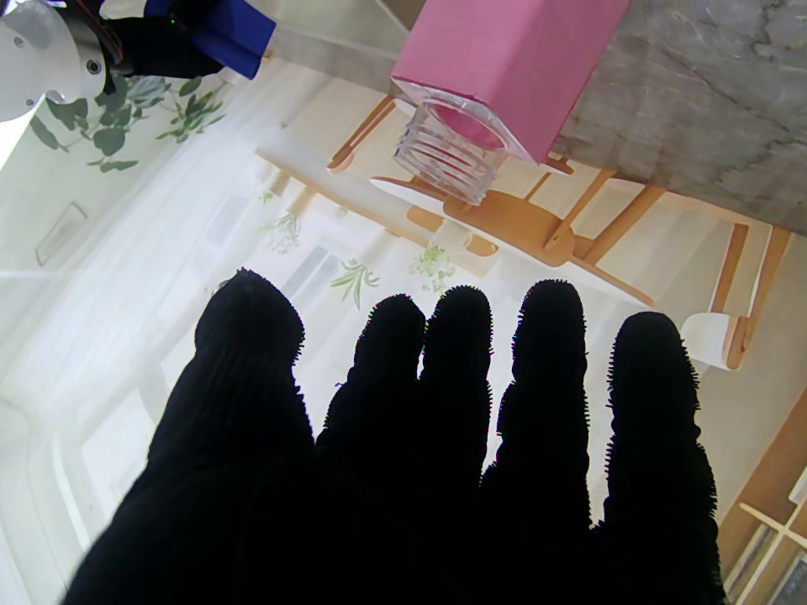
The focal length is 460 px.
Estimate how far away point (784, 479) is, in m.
0.334
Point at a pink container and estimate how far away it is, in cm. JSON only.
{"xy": [498, 57], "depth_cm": 16.6}
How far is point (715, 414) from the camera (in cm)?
37.0
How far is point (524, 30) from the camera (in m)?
0.163
